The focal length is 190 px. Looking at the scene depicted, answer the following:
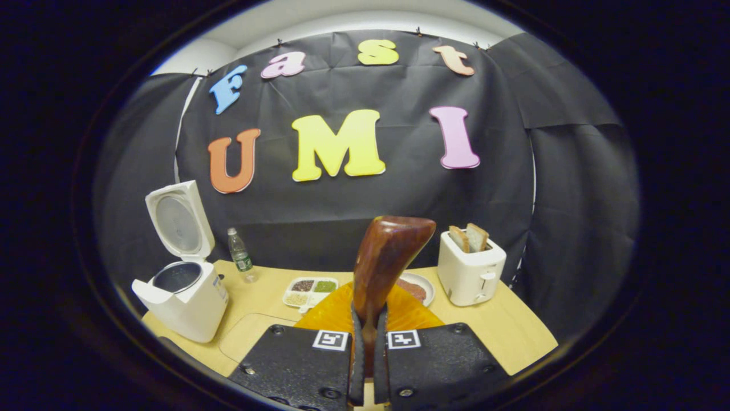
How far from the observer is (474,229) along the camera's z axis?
1.476 ft

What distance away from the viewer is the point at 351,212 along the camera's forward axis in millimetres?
690

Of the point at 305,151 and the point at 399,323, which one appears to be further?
the point at 305,151

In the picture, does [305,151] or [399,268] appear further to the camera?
[305,151]

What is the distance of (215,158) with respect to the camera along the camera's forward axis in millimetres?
583

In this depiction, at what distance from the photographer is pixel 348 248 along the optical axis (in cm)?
70.6

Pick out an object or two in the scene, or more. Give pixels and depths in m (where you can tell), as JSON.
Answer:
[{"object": "glass bowl", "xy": [251, 338]}, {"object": "water bottle", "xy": [239, 256]}, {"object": "white toaster", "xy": [471, 266], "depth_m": 0.334}, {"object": "rice cooker", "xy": [184, 299]}, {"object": "brown wooden spoon", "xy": [386, 256], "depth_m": 0.078}]

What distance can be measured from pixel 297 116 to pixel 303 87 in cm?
17.0

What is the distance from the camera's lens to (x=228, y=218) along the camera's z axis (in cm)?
63.8

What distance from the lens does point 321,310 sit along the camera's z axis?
0.316ft

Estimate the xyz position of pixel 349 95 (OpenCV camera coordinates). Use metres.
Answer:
(-0.068, -0.544, 0.624)

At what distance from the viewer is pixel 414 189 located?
2.189 ft

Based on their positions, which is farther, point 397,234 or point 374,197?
point 374,197

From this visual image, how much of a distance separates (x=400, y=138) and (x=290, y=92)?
0.541 m

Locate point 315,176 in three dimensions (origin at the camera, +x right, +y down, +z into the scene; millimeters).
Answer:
(-191, -146, 674)

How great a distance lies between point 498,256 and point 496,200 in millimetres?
447

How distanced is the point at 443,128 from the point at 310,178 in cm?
57.8

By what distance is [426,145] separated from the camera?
0.637 metres
